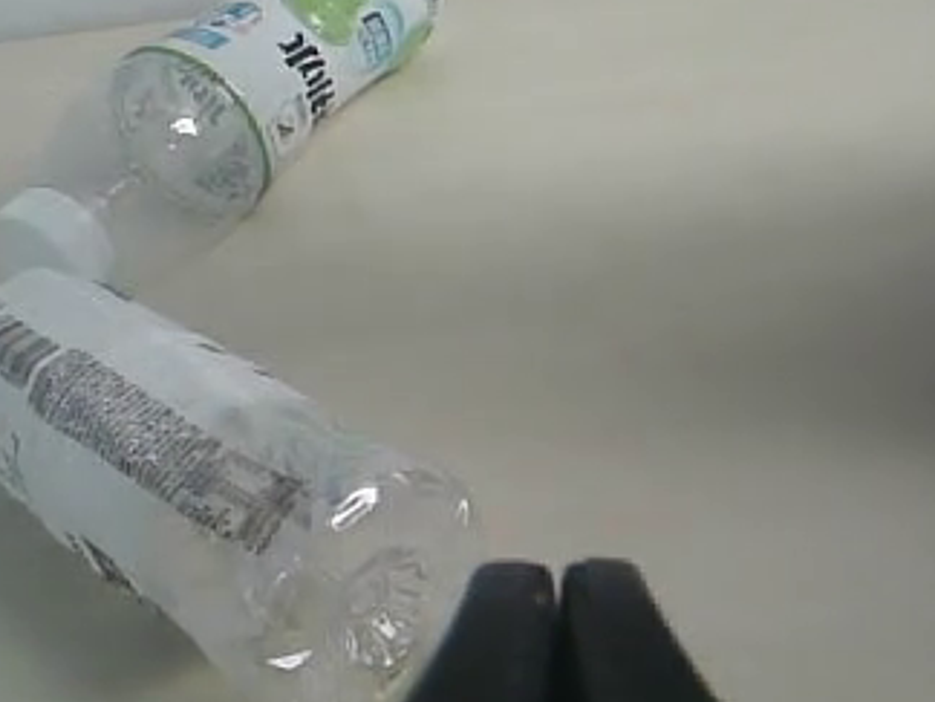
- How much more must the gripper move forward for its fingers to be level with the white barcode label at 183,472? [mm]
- 180 millimeters.
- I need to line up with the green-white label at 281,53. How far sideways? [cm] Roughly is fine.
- Left 9 centimeters.
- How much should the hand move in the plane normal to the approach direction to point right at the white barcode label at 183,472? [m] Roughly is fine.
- Left 0.08 meters / down 0.08 meters.
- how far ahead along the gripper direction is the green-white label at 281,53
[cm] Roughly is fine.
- 42 centimeters.
